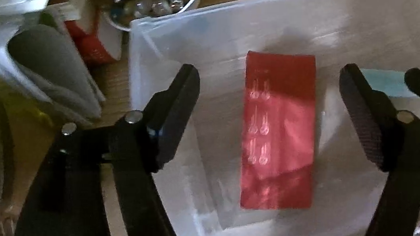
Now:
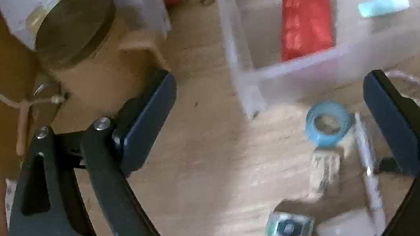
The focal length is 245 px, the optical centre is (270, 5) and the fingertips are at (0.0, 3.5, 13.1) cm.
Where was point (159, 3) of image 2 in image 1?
[81, 74]
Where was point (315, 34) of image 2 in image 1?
[290, 142]
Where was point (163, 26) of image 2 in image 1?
[93, 100]
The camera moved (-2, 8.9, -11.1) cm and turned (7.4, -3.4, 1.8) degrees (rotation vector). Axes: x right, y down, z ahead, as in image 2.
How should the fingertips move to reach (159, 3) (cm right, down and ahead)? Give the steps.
In image 1: (81, 74)
Lens distortion: too large to triangulate
Estimated depth ~ 27.0 cm
Right of the camera ~ -13.1 cm
Down from the camera ~ -0.2 cm
From the fingertips = (right, down, depth) - fingertips = (-13.1, -0.2, 27.0) - (0.0, 3.5, 13.1) = (-13.1, -3.7, 13.9) cm
Between the fingers? no
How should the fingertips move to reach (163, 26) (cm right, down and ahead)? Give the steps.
In image 1: (93, 100)
Lens distortion: too large to triangulate
Estimated depth ~ 27.8 cm
Right of the camera ~ -13.0 cm
Down from the camera ~ 2.6 cm
From the fingertips = (right, down, depth) - fingertips = (-13.0, 2.6, 27.8) - (0.0, 3.5, 13.1) = (-13.0, -0.9, 14.7) cm
Between the fingers? no
